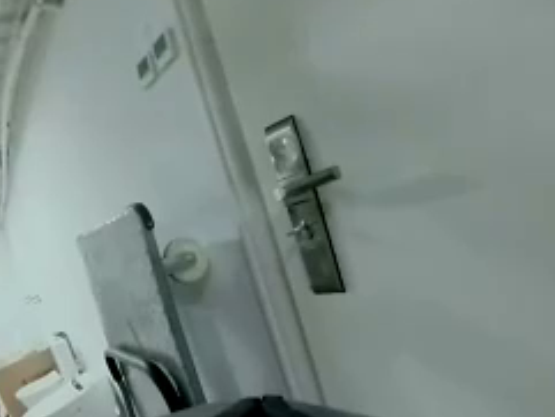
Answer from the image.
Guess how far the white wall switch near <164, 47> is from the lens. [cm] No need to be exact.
Approximately 83cm.
